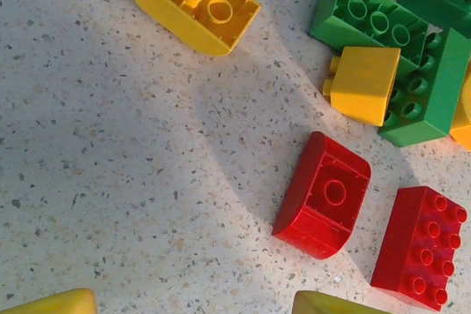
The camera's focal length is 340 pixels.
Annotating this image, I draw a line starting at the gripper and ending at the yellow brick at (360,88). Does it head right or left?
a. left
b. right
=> b
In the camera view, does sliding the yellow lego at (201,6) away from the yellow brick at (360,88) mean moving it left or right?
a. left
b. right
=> a
